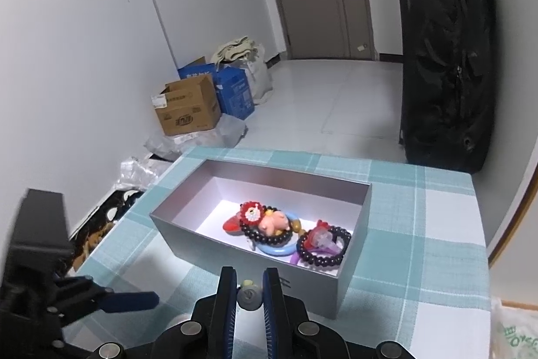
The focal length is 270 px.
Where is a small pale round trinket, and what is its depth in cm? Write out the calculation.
Position in the image: (248, 296)
Endpoints: (249, 279), (249, 311)
Size in the image = 311 - 279 = 32 px
True size: about 1.5 cm
Depth = focal length * true size / size in the image = 270 * 1.5 / 32 = 12.7 cm
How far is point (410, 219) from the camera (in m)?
0.243
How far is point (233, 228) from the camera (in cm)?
27.7
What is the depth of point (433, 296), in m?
0.177
